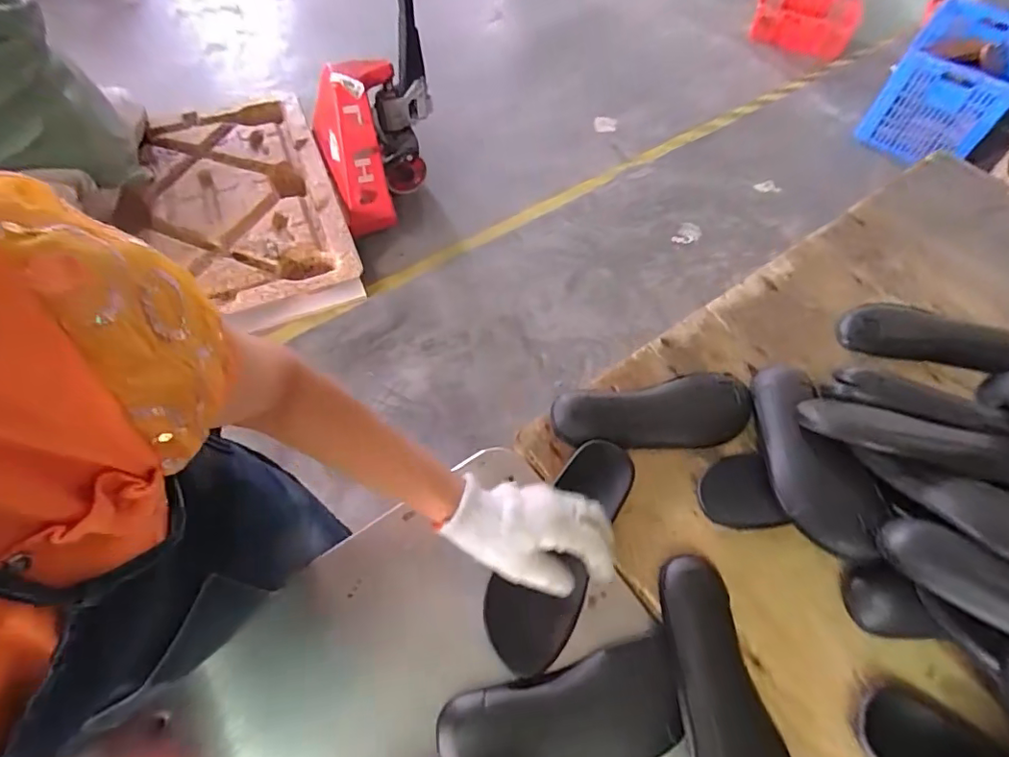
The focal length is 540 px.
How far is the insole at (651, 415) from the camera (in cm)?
64.7
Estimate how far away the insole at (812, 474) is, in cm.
60.5
